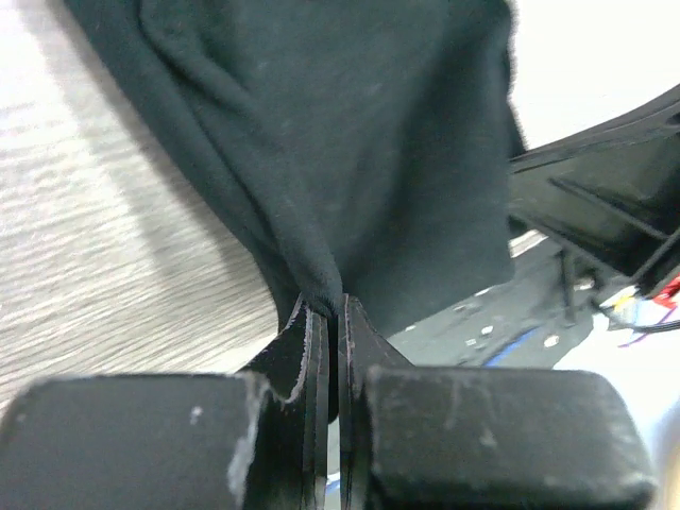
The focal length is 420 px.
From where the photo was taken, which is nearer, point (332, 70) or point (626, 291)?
point (332, 70)

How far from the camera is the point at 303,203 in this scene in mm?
148

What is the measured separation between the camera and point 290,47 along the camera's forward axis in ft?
0.52

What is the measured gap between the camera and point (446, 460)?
3.0 cm

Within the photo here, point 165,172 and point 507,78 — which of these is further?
point 507,78

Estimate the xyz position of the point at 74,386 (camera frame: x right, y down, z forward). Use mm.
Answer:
(-22, 11, 34)

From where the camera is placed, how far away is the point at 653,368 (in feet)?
1.54

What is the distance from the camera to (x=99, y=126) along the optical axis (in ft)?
0.46

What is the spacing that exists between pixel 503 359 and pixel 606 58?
25.6 cm

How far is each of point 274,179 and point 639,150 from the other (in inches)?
5.49

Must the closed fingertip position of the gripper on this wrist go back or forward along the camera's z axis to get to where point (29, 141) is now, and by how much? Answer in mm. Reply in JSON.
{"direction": "back", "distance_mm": 19}

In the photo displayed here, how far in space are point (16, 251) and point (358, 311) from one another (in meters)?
0.11

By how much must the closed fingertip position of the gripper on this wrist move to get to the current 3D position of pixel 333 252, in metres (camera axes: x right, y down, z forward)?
(0.000, -0.020, 0.027)

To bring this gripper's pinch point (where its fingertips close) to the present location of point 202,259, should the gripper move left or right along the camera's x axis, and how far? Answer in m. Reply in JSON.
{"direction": "left", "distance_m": 0.052}

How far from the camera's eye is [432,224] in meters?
0.18

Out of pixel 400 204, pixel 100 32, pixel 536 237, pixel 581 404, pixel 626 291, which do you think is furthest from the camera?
pixel 626 291

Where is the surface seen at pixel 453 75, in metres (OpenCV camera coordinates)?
(0.051, -0.082, 0.188)

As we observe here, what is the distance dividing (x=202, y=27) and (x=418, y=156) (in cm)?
10.0

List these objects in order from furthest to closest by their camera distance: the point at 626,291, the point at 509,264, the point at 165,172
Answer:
the point at 626,291, the point at 509,264, the point at 165,172

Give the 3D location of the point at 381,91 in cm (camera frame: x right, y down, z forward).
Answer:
(1.8, -7.4, 18.7)

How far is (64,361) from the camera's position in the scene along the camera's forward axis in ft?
0.47

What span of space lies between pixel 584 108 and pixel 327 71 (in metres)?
0.25

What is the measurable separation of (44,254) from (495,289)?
0.813 feet

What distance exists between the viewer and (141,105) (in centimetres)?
13.9

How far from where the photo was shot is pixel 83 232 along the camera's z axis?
14.2 cm

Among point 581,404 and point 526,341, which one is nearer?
point 581,404

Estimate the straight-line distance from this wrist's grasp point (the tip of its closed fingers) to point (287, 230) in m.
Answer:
0.03
